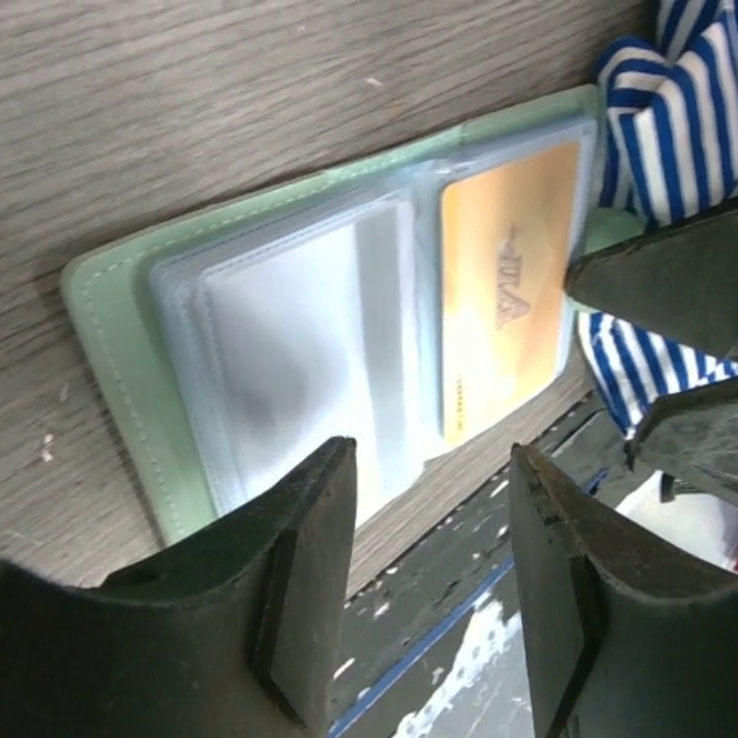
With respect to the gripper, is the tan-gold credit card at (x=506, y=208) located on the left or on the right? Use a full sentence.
Measured against the claw, the tan-gold credit card at (x=506, y=208) lies right.
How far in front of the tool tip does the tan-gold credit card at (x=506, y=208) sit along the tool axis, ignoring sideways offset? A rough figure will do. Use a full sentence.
The gripper's remaining advance to be level with the tan-gold credit card at (x=506, y=208) is 7cm.
